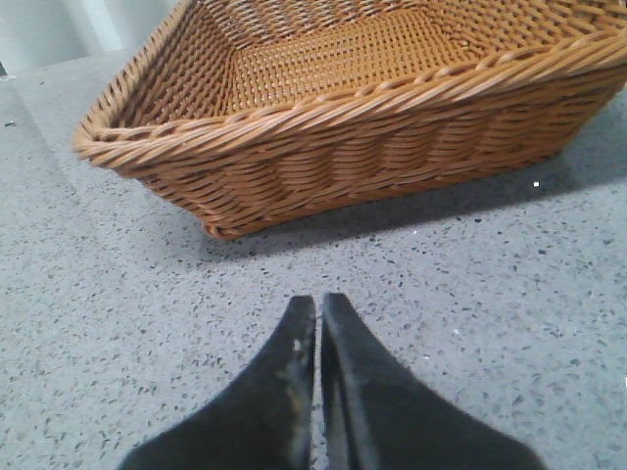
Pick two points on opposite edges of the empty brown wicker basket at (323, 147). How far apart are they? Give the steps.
Actual size ≈ 20.7 cm
Opposite edges: (82, 119), (588, 119)
Size in pixels = 588 - 82 = 506 px
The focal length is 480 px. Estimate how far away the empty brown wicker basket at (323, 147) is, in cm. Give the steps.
Depth = focal length · actual size / size in pixels = 480 · 20.7 / 506 = 19.6 cm
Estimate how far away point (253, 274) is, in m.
0.201
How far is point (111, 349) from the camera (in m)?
0.183
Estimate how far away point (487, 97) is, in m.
0.172
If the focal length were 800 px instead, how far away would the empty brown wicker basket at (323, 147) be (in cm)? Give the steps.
Depth = focal length · actual size / size in pixels = 800 · 20.7 / 506 = 32.7 cm
